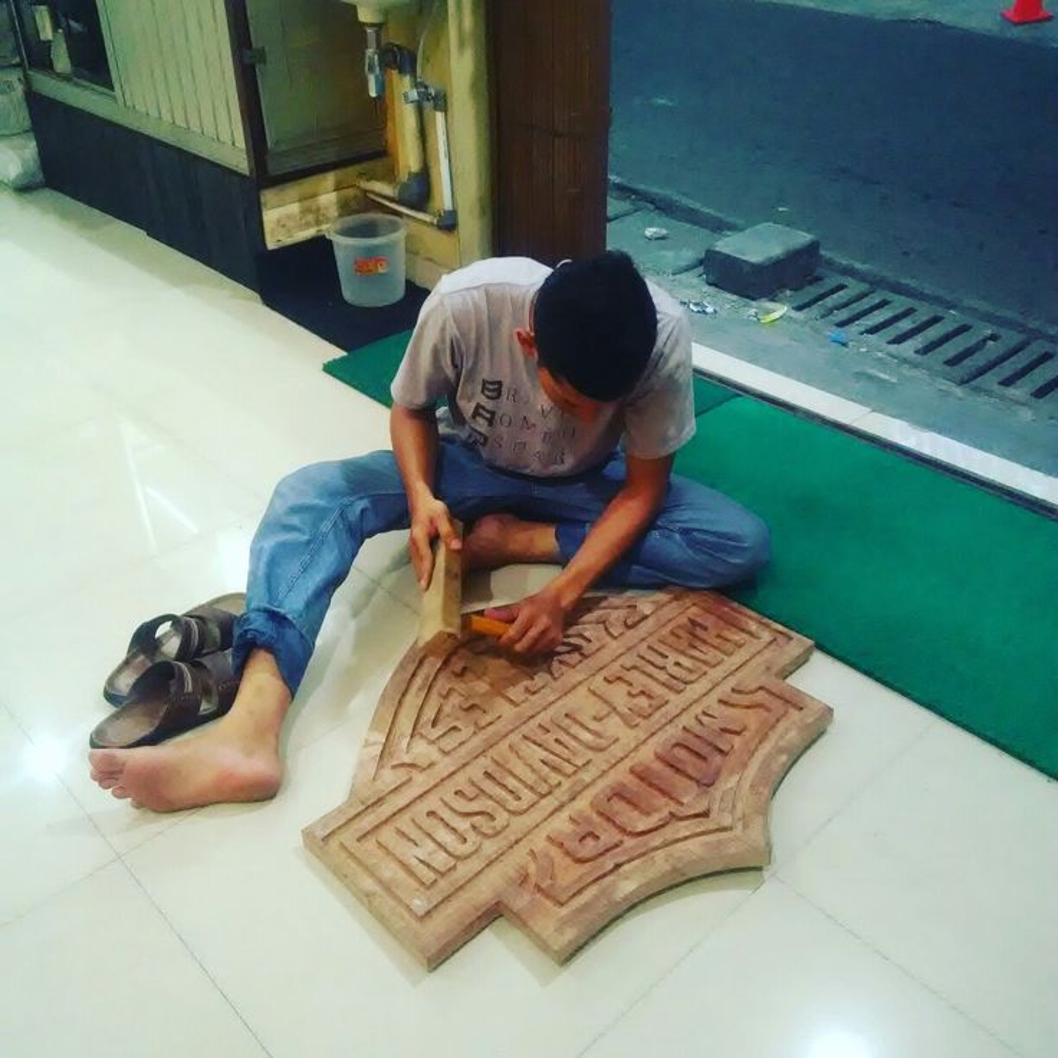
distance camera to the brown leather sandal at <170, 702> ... 2.17m.
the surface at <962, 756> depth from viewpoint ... 2.18m.
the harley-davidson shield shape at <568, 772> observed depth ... 2.12m.
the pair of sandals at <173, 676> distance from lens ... 2.22m.
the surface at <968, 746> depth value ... 2.20m.
